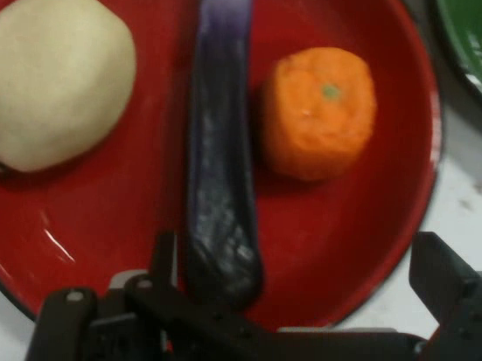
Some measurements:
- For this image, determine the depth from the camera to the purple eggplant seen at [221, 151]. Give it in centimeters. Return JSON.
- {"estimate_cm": 25.0}
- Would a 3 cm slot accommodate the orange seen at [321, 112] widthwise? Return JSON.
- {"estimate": false}
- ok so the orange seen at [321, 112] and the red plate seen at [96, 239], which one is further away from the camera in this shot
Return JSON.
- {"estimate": "red plate"}
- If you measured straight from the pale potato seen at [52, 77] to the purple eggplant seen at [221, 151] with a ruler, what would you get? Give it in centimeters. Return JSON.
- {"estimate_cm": 8.5}
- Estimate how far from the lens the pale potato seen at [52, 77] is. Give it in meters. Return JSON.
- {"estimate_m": 0.243}
